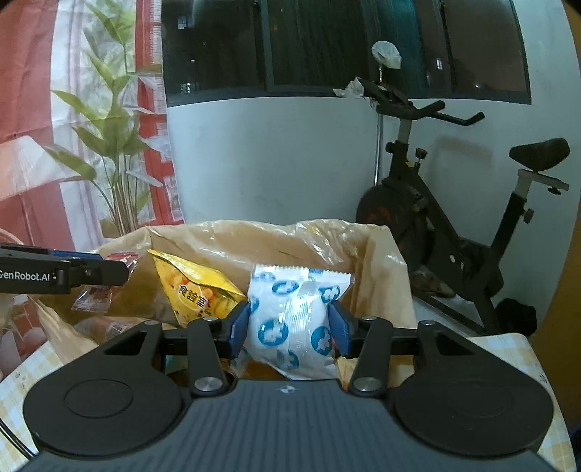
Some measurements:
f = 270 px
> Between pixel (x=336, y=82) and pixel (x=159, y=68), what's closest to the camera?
Pixel (x=159, y=68) is closest.
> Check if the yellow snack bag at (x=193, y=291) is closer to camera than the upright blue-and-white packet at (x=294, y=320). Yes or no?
no
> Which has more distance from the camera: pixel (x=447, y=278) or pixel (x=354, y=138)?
The farther one is pixel (x=354, y=138).
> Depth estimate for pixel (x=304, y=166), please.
Depth: 130.7 cm.
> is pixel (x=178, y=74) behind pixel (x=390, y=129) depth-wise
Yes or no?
no
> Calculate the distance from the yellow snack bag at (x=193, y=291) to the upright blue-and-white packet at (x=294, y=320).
About 15.3 cm, straight-line.
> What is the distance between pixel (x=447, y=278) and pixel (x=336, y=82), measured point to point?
Around 121.2 cm, point to point.
